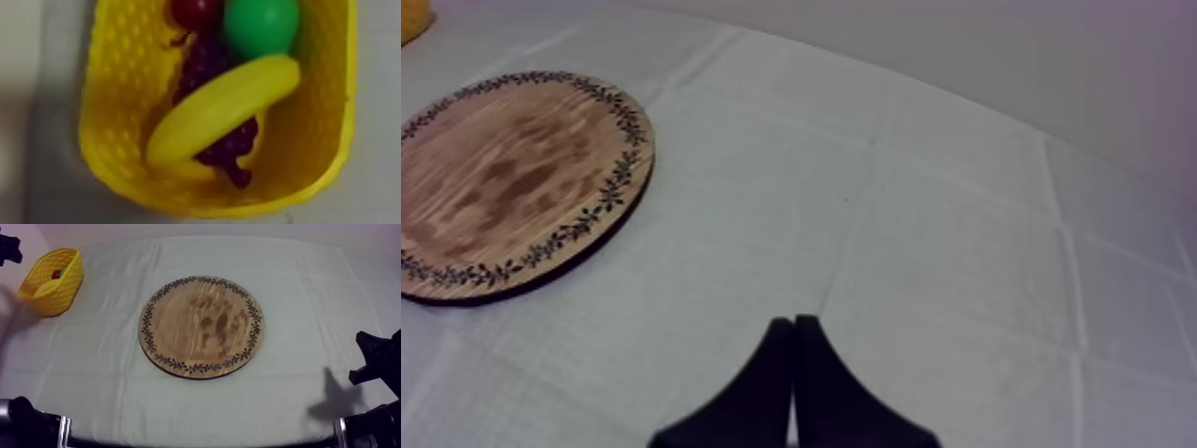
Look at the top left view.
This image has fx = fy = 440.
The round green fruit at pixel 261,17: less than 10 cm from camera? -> Nope.
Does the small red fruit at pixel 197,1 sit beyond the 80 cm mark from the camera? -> Nope.
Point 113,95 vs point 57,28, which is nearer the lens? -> Point 113,95.
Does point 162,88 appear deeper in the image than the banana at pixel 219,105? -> Yep.
